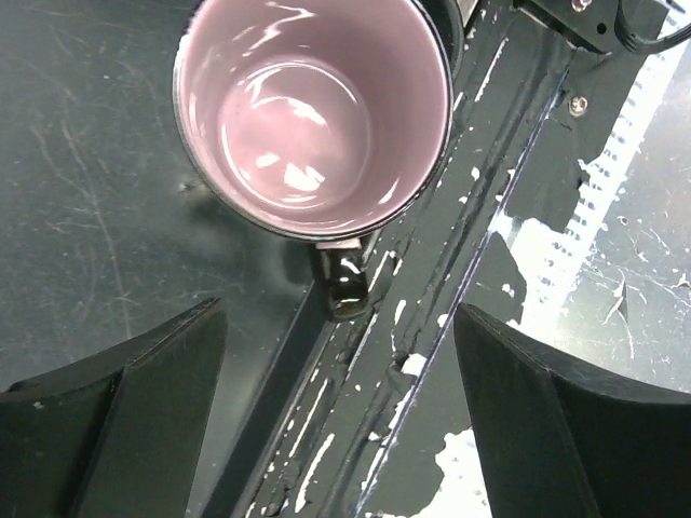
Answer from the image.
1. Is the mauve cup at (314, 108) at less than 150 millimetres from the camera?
No
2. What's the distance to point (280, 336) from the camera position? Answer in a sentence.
As far as I can tell, point (280, 336) is 223 millimetres from the camera.
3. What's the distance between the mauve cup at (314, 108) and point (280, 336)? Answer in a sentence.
Taking depth into account, the mauve cup at (314, 108) and point (280, 336) are 115 millimetres apart.
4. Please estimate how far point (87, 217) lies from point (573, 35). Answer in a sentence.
The vector from point (87, 217) to point (573, 35) has a length of 275 millimetres.
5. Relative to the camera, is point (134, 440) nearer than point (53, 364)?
Yes
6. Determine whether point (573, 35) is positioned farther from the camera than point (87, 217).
Yes
